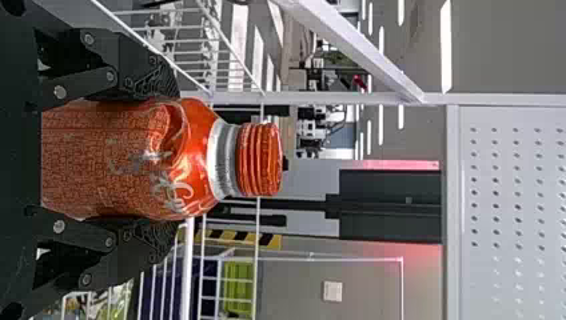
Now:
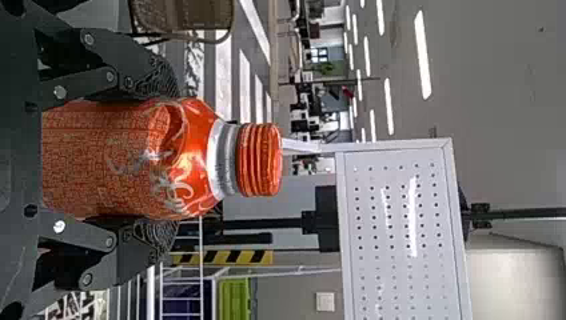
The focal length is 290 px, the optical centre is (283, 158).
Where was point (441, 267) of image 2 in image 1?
out of view
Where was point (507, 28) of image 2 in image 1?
[548, 20]
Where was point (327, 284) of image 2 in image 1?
[338, 273]
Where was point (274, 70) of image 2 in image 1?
[286, 52]
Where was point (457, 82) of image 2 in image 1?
[481, 76]
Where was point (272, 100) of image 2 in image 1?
[282, 83]
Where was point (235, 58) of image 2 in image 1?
[250, 34]
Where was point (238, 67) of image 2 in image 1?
[252, 44]
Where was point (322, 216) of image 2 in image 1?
[347, 201]
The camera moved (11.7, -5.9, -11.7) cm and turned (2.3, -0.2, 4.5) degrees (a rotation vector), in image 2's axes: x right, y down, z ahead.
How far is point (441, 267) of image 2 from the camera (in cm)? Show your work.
In image 1: out of view, so can't triangulate
Estimated depth ~ 44.3 cm
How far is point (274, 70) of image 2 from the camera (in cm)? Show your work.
In image 1: (286, 52)
Lens distortion: small
Without the rotation = (286, 52) rotated by (-2.3, 0.2, -4.5) degrees = (279, 65)
Parallax in x = 279 - 274 = 5 px, too small to triangulate
Estimated depth ~ 656.5 cm
